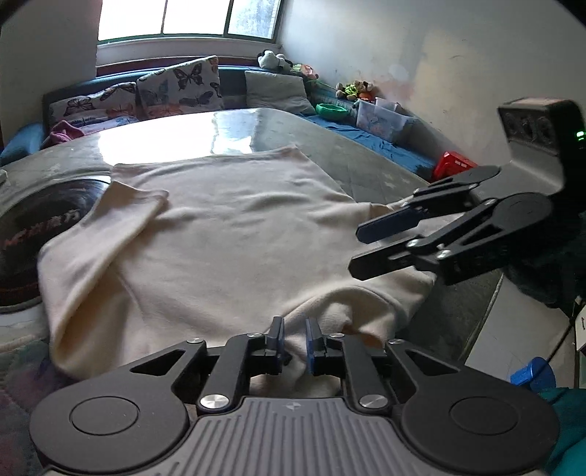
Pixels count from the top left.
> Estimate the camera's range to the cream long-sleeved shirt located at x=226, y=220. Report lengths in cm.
About 25.5 centimetres
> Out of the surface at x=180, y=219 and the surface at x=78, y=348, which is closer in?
The surface at x=78, y=348
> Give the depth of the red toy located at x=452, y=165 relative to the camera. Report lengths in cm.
About 151.5 centimetres
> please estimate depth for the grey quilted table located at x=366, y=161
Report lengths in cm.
About 48.4 centimetres
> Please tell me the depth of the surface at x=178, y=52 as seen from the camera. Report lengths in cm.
About 185.5 centimetres
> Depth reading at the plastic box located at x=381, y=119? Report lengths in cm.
About 183.1 centimetres
